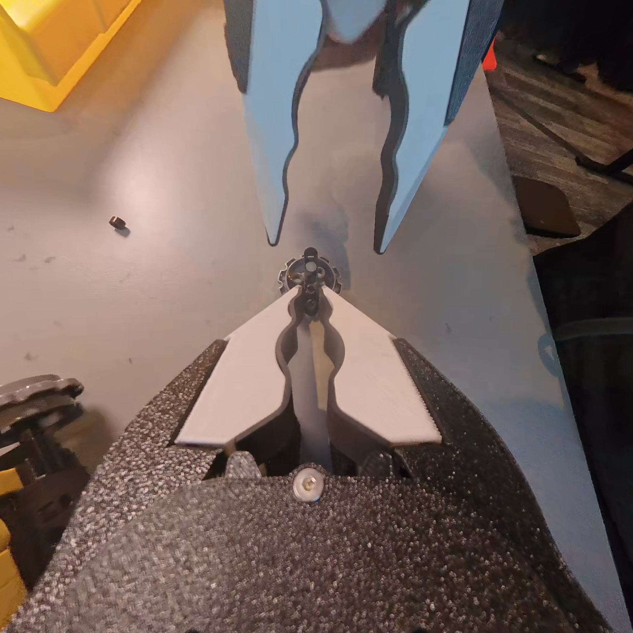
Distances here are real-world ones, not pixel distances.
distance from the spot at pixel (339, 385) to the spot at pixel (99, 224) is roughly 0.177 meters
distance from the spot at pixel (155, 583) to the spot at pixel (577, 212) is roughly 2.362 meters
distance from the spot at pixel (357, 430) to the spot at pixel (445, 314) is roughly 0.166 meters
